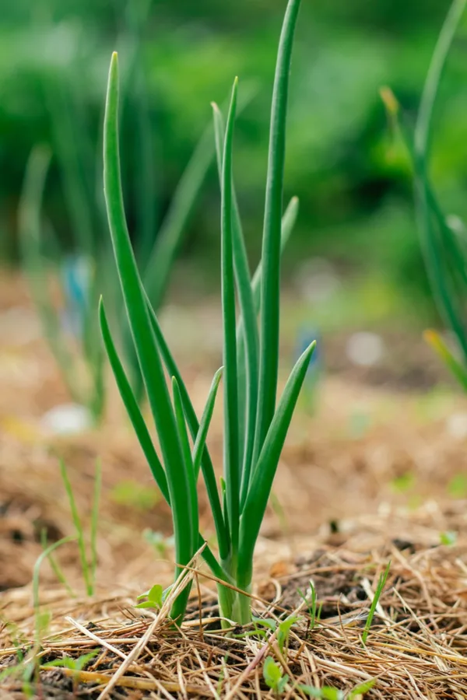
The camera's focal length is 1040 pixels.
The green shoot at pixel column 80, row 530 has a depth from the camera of 49.1 centimetres.
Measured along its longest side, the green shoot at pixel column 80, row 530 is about 6.5 centimetres.
